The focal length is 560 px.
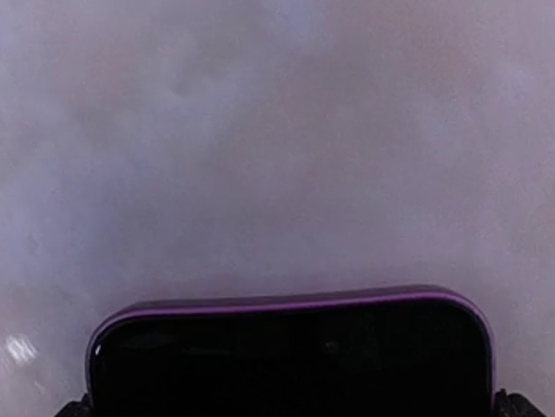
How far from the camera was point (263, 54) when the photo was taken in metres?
0.100

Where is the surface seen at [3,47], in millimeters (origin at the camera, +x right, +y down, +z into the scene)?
(-56, -32, 101)

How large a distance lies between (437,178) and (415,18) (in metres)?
0.031

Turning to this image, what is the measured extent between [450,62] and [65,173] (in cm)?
7.6

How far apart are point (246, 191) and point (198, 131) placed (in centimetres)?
1.4

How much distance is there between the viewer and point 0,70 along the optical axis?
3.99 inches

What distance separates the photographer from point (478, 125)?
0.325ft

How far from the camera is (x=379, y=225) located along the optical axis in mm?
100

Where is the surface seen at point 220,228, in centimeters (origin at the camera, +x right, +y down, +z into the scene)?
(-1.0, 0.4, 10.1)

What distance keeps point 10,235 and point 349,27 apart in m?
0.077

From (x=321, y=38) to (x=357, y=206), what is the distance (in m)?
0.032

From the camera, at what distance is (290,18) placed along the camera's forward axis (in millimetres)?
100

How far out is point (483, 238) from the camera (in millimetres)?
99

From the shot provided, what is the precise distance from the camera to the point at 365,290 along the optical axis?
3.94 inches

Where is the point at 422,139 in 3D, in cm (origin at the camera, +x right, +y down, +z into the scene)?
(2.7, -1.3, 9.9)

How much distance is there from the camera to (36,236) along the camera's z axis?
0.333ft

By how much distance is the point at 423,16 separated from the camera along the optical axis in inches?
3.90

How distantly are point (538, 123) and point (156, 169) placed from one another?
0.073 metres
